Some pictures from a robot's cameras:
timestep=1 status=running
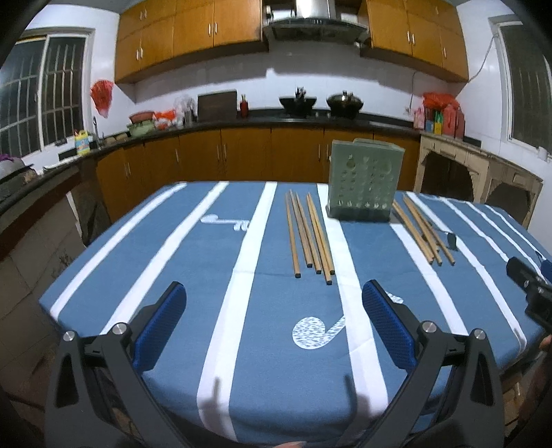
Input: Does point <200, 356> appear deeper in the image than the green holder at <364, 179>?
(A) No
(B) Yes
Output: A
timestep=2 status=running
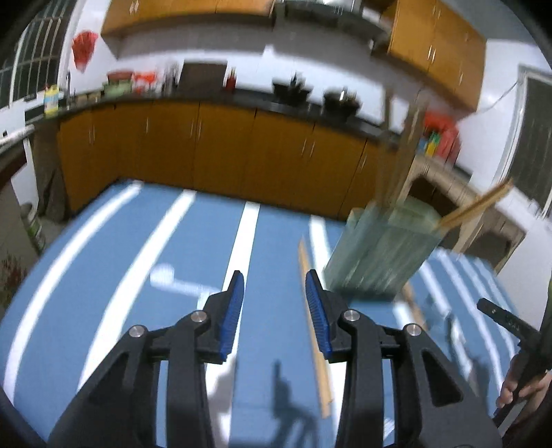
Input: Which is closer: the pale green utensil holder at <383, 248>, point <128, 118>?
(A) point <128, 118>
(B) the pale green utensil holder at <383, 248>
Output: B
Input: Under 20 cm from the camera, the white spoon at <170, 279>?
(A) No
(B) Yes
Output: A
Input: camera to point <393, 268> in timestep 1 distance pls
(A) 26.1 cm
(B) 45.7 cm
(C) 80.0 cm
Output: A
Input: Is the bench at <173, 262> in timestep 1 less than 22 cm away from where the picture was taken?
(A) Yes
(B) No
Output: B
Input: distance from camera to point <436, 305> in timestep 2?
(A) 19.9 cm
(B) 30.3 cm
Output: B
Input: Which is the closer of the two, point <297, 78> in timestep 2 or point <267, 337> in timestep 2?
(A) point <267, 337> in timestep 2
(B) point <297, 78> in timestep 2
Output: A
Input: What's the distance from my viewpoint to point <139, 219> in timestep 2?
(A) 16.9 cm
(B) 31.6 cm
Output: B
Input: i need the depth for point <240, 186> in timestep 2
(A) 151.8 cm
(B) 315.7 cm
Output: A
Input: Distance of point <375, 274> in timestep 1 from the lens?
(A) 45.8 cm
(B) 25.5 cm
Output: B
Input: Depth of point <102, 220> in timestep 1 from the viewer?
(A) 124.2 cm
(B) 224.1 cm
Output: A
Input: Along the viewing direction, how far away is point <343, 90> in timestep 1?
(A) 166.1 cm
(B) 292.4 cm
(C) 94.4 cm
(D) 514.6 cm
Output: A
